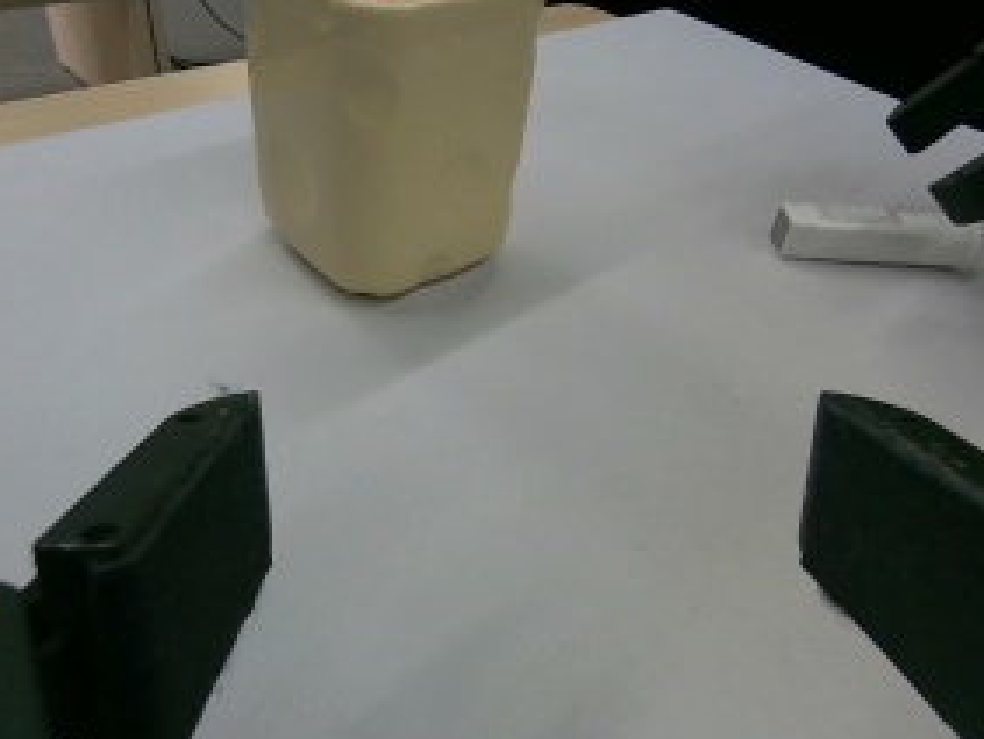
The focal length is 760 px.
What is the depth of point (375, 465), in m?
0.236
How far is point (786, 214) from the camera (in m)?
0.344
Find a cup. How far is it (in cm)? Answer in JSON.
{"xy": [392, 123], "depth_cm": 23.7}
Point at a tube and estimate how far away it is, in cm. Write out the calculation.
Pixel: (874, 235)
Edge pixels: (772, 229), (978, 242)
Size in pixels = √((978 - 772)² + (242 - 229)²) = 206 px
True size ≈ 9.2 cm
Distance = focal length · true size / size in pixels = 760 · 9.2 / 206 = 33.9 cm
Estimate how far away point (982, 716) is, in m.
0.071
